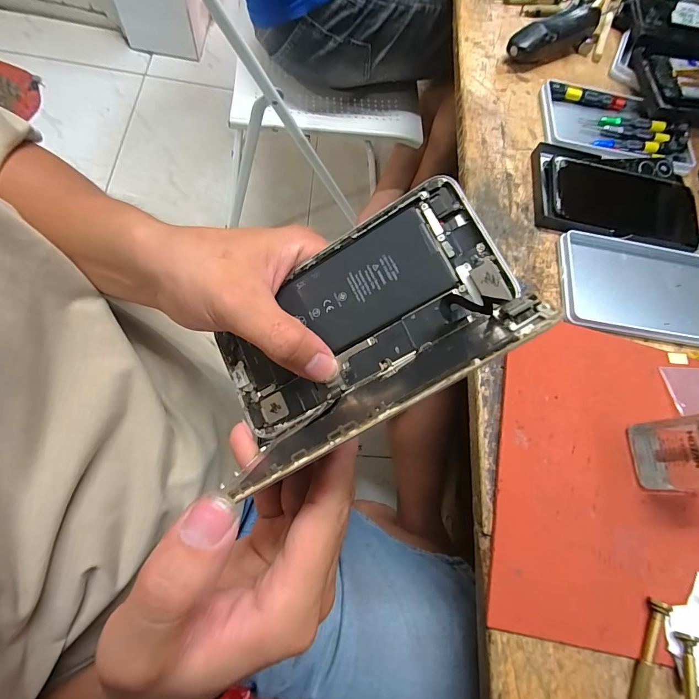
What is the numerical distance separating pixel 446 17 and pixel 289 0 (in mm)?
259

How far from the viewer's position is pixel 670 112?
447 millimetres

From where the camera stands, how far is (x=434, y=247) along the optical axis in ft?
0.64

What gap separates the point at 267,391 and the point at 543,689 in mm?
279

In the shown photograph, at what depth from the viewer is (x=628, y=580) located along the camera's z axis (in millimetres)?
290

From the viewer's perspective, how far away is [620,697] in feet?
0.88

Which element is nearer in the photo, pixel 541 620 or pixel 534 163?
pixel 541 620

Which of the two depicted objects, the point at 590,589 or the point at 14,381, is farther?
the point at 590,589

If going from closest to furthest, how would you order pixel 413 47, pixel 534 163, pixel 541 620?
pixel 541 620, pixel 534 163, pixel 413 47

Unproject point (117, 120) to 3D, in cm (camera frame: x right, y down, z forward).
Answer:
(-71.3, -70.3, 119.6)

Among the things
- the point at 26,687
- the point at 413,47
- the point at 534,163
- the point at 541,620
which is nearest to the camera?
the point at 26,687

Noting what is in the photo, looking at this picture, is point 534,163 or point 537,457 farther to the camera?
point 534,163

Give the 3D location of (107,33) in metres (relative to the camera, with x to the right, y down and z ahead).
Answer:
(-0.782, -1.023, 1.260)

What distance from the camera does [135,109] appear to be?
3.953 feet

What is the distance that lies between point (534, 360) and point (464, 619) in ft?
0.84

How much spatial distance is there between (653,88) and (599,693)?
0.61m

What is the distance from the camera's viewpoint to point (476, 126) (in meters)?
0.44

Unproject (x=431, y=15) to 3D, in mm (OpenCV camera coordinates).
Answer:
(137, -557, 649)

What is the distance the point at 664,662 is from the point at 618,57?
64.1cm

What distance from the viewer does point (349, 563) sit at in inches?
15.52

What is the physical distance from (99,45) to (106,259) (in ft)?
4.97

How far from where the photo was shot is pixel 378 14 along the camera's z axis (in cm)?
63.6

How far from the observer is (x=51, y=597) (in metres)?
0.22
